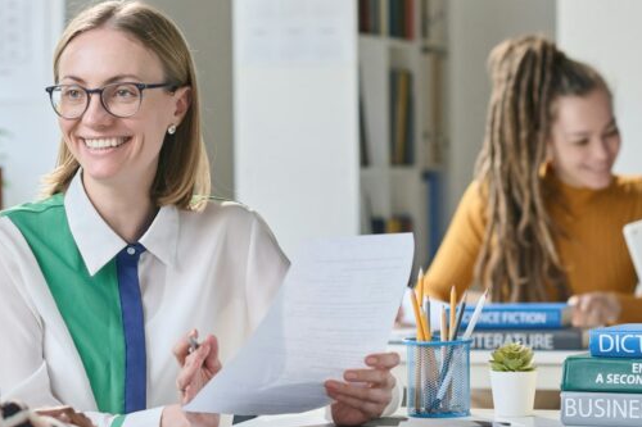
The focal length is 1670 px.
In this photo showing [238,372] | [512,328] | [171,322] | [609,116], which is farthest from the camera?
[609,116]

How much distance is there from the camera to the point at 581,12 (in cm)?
522

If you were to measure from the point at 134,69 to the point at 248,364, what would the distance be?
2.12ft

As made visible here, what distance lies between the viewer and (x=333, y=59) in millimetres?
5215

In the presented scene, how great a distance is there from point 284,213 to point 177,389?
3.19 meters

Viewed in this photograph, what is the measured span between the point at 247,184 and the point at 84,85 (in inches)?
119

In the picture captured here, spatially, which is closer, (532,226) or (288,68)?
(532,226)

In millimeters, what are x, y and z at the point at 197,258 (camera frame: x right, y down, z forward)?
(-167, 60, 2250)

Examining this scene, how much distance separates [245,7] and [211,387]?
3577 mm

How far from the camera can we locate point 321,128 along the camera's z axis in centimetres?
523

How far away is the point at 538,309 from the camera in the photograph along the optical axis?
284 cm

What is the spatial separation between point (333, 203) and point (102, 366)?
10.2 ft

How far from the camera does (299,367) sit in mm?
1824

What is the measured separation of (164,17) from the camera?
2.35 metres

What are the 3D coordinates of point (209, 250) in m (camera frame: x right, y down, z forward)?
(-0.15, 0.05, 2.26)

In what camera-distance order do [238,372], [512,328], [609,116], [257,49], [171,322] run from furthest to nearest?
[257,49], [609,116], [512,328], [171,322], [238,372]

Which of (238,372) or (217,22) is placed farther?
(217,22)

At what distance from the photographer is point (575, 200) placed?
3.50 metres

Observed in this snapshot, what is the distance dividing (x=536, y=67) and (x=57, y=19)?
6.65 feet

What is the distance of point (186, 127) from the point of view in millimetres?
2356

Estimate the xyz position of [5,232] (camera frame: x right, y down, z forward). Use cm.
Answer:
(-41, 3, 218)

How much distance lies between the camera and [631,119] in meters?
5.17
